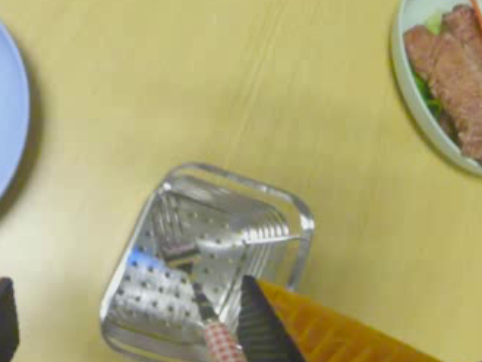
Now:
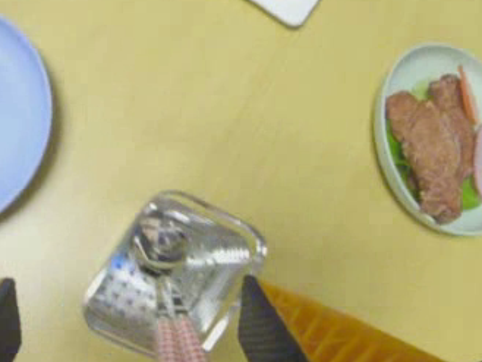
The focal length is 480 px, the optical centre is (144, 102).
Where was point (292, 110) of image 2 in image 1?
[302, 60]
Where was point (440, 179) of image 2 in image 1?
[477, 116]
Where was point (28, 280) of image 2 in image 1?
[30, 282]
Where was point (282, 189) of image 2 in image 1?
[307, 149]
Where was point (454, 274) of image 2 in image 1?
out of view
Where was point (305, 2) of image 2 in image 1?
out of view
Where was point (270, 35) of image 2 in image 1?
out of view
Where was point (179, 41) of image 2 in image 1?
out of view
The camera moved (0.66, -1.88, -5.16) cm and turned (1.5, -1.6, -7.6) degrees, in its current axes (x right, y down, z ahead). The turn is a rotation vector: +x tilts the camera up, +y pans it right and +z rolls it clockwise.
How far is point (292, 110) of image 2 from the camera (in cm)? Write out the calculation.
Same point in image 1: (302, 60)
Lens distortion: too large to triangulate
Depth by eye ≈ 39.8 cm
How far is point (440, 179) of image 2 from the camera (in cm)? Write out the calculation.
Same point in image 1: (477, 116)
Lens distortion: too large to triangulate
Depth by eye ≈ 34.7 cm
